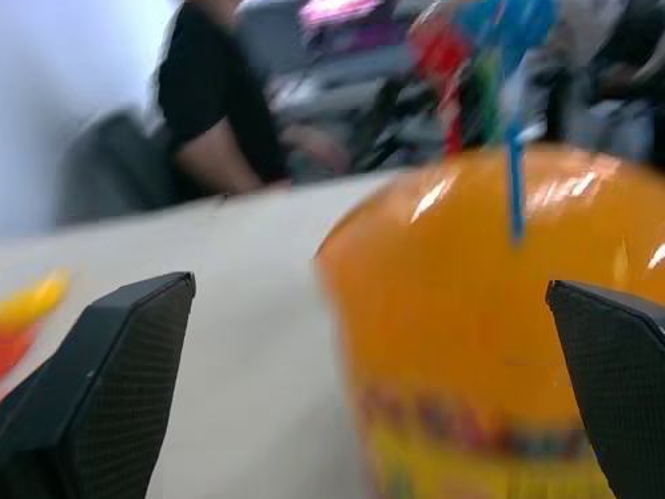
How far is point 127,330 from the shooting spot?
71 mm

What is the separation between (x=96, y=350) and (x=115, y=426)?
0.39 inches

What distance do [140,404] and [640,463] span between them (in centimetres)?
7.1

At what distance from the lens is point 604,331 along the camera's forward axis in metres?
0.083

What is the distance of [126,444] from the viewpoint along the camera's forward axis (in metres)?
0.069

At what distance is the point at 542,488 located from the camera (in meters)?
0.150

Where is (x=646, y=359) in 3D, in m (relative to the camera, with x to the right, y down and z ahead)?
(0.043, 0.015, 0.071)

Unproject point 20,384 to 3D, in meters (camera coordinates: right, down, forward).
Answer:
(-0.037, 0.016, 0.062)

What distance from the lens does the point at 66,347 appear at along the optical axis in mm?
67

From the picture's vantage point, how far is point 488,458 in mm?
151

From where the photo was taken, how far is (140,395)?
0.243ft

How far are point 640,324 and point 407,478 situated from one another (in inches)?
5.06

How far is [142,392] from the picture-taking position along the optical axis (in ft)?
0.245

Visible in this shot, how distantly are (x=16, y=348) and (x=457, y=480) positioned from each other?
501 millimetres

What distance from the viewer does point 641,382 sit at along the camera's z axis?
72 mm

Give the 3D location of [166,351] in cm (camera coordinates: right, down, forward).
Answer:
(-2.7, 1.7, 8.6)
